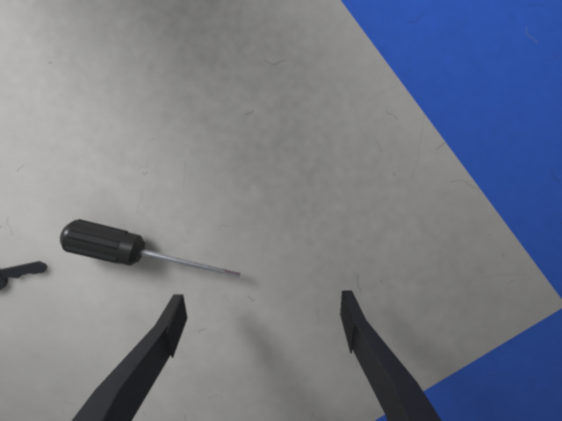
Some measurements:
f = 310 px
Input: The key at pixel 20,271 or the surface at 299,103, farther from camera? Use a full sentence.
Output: Of the pair the key at pixel 20,271 and the surface at 299,103, the one farther out is the key at pixel 20,271.
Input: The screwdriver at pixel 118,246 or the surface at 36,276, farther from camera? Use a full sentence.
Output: Of the pair the screwdriver at pixel 118,246 and the surface at 36,276, the one farther out is the surface at 36,276.
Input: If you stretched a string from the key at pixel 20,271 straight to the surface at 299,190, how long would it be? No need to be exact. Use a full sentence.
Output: In the real scene, the key at pixel 20,271 and the surface at 299,190 are separated by 19 cm, point to point.
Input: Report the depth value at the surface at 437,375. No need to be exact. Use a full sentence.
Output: The surface at 437,375 appears at a camera distance of 25 cm.
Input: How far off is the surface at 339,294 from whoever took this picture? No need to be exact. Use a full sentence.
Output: The surface at 339,294 has a depth from the camera of 22 cm.
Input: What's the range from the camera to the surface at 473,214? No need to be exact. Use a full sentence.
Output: The estimated depth of the surface at 473,214 from the camera is 19 cm.
